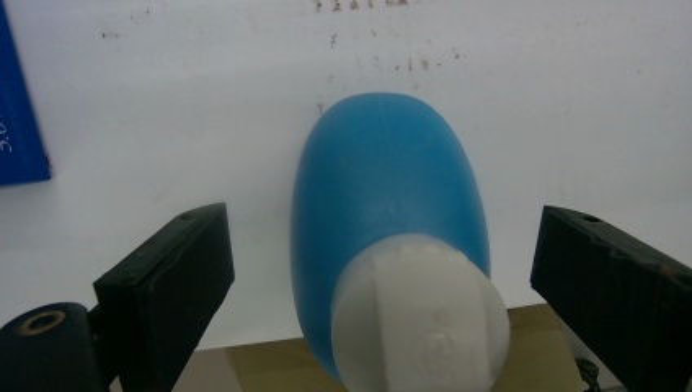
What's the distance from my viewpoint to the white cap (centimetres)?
Approx. 5.8 cm
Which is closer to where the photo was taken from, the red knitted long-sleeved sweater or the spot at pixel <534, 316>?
No red knitted long-sleeved sweater visible
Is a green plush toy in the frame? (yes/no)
No
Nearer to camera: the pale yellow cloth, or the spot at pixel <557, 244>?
No pale yellow cloth visible
